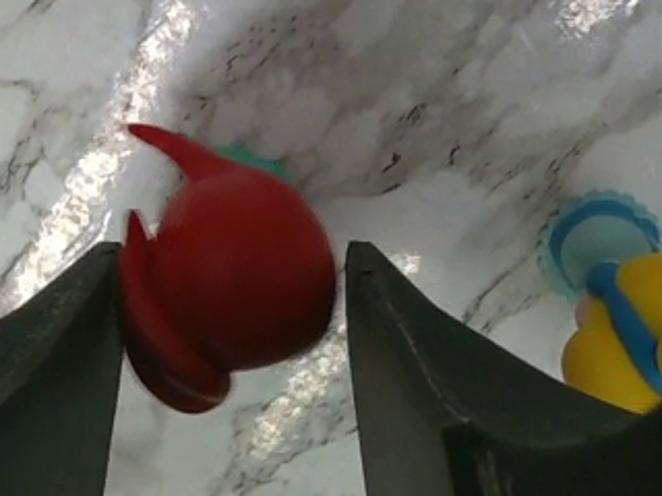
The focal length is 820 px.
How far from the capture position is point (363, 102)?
15.8cm

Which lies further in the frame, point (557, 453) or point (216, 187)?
point (216, 187)

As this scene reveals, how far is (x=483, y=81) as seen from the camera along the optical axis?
0.508ft

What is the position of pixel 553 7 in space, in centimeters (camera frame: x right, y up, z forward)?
(4.1, 4.4, 14.8)

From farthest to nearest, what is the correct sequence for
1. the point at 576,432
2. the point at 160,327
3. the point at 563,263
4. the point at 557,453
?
the point at 563,263 > the point at 160,327 > the point at 576,432 > the point at 557,453

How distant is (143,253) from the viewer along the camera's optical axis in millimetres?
131

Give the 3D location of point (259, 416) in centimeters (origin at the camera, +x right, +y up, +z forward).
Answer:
(-1.7, -3.8, 19.0)

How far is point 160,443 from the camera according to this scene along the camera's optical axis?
0.640 feet

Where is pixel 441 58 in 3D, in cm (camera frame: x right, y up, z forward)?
(2.1, 3.6, 15.3)

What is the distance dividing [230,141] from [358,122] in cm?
2.6

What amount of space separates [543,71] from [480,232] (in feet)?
0.114

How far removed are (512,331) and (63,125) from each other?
10.3cm

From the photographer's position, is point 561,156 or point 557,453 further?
point 561,156

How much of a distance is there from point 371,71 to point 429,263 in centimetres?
4.2

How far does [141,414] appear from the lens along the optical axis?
192 mm

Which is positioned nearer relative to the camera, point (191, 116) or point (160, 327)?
point (160, 327)

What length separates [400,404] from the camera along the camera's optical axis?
0.312 ft

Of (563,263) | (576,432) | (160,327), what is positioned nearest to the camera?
(576,432)

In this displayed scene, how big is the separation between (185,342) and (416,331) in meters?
0.043

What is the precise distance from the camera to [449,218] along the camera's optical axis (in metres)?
0.167

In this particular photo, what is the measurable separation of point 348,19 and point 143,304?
0.216ft

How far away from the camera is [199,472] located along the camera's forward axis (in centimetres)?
19.8

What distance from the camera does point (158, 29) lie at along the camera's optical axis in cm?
15.4
